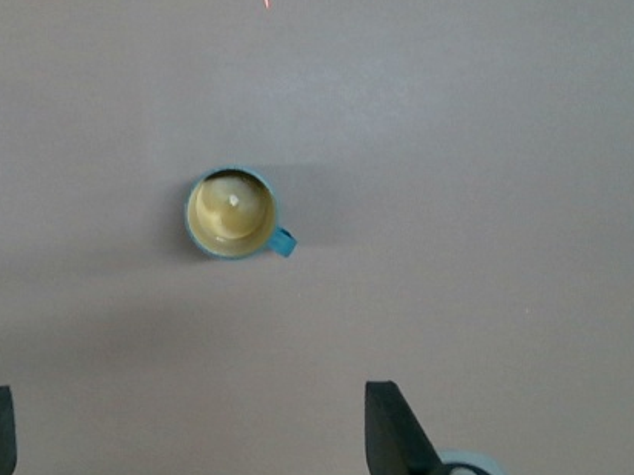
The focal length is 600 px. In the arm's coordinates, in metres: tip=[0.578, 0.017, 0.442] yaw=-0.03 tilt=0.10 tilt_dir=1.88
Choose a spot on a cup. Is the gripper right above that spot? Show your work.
Cup: pixel (231, 205)
Going straight down, the gripper lands at: (230, 227)
Offset right in the picture ≈ 0.001 m
Offset up in the picture ≈ 0.022 m
Picture right, in the arm's axes = (cos(yaw), sin(yaw)) = (cos(-0.03), sin(-0.03)) = (1.000, -0.030)
Picture up, in the arm's axes = (-sin(yaw), cos(yaw)) = (0.030, 1.000)
Move = offset right * picture right + offset up * picture up = 0.001 * (1.000, -0.030) + 0.022 * (0.030, 1.000) = (0.002, 0.022) m
New position = tip + move = (0.578, 0.017) + (0.002, 0.022) = (0.580, 0.039) m
Length of the move = sqrt(0.002^2 + 0.022^2) = 0.022 m
Lined up (within 0.02 m)? 0.022 >= 0.02, so no
